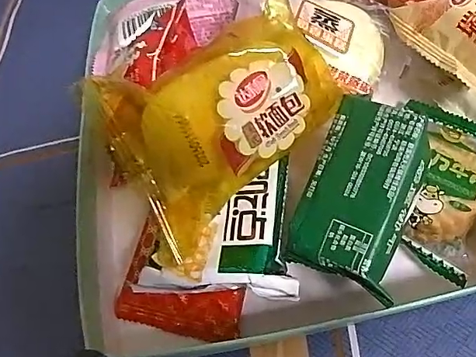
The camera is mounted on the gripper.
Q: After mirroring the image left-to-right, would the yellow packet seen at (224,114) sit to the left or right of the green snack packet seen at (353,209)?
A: Right.
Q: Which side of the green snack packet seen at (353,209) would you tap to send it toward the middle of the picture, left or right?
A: Right.
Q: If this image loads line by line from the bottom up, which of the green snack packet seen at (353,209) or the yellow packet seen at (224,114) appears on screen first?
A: The green snack packet.
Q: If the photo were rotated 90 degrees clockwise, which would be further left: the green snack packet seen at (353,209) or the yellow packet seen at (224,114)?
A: The green snack packet.
